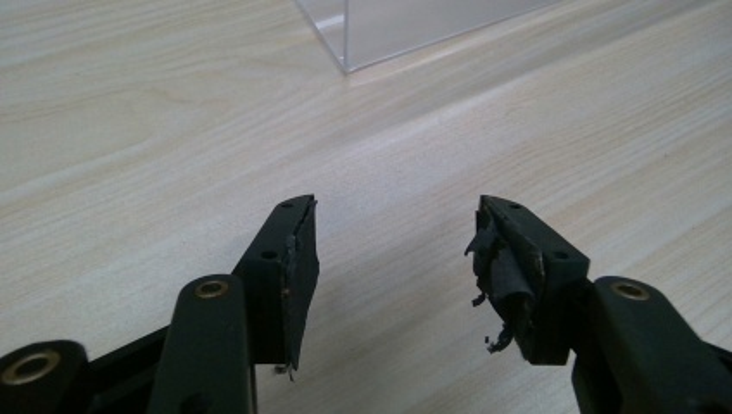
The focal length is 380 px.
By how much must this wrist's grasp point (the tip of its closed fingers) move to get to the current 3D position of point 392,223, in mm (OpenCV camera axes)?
(0, -2, 17)

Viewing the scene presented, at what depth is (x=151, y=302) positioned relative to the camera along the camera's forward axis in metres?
0.114

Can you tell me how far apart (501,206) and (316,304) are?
0.207ft

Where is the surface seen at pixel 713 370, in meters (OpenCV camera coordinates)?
(0.045, 0.021, 0.049)

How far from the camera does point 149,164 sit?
0.444 feet

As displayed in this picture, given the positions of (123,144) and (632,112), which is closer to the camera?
(123,144)

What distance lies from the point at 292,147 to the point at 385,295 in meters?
0.065

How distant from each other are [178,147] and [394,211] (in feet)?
0.274

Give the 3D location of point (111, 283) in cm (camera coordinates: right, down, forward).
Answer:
(-8.0, 2.4, 11.6)

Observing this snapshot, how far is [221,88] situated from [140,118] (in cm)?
3.3

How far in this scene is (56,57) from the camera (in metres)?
0.155

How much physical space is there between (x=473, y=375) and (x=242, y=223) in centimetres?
8.8

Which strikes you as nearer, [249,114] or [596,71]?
[249,114]

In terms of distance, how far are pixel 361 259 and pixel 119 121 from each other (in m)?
0.107

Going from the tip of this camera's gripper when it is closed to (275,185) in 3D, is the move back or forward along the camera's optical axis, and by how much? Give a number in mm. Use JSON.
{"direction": "forward", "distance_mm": 21}

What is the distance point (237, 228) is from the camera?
0.415ft

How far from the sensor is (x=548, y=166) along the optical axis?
0.145 m

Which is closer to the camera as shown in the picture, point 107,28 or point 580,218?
point 580,218

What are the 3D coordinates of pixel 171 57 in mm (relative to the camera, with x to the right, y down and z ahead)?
(-83, -64, 158)

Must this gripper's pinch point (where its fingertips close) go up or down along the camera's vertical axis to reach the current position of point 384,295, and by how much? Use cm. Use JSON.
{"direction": "down", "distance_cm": 2.1}

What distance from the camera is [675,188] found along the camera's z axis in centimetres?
14.4

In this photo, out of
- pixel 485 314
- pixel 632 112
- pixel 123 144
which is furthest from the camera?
pixel 632 112

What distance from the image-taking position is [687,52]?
0.177 m

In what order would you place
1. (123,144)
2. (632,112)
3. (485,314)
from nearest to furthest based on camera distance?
(485,314) < (123,144) < (632,112)

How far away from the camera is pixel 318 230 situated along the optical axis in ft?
0.419

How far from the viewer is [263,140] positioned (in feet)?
0.468

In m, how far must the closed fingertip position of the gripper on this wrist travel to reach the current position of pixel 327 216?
0.029
